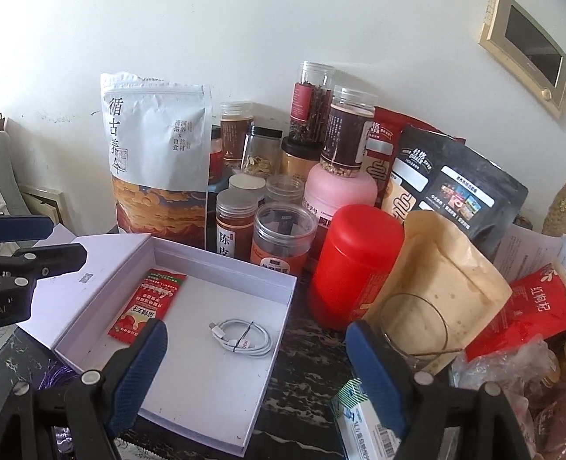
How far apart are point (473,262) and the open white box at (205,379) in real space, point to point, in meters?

about 0.318 meters

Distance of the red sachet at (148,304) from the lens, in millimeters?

about 320 millimeters

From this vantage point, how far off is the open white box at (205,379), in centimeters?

about 26.4 centimeters

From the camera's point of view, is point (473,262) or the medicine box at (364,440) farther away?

point (473,262)

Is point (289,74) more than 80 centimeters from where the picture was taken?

no

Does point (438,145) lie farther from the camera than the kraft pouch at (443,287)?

yes

